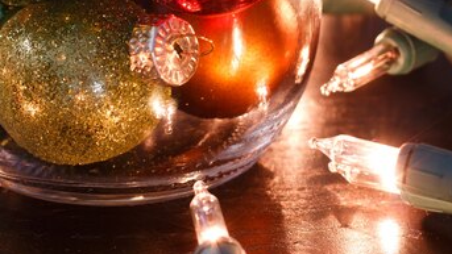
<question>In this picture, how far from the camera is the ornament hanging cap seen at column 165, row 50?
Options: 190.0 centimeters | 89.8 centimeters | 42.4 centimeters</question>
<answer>42.4 centimeters</answer>
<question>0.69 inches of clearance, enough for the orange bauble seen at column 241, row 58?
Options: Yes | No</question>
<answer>No</answer>
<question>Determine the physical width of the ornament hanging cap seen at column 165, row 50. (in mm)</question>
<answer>15 millimeters</answer>
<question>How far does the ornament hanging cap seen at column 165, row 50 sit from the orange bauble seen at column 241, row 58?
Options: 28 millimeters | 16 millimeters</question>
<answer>28 millimeters</answer>
